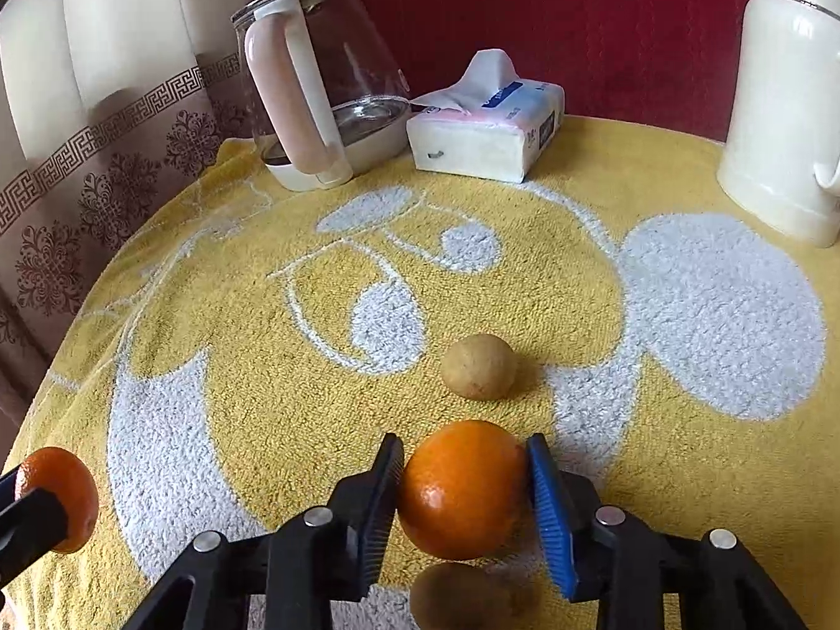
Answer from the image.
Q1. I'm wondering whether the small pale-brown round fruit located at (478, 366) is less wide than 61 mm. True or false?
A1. True.

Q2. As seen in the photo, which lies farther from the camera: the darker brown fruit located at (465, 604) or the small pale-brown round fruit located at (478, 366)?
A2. small pale-brown round fruit

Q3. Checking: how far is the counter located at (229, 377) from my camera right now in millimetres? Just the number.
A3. 174

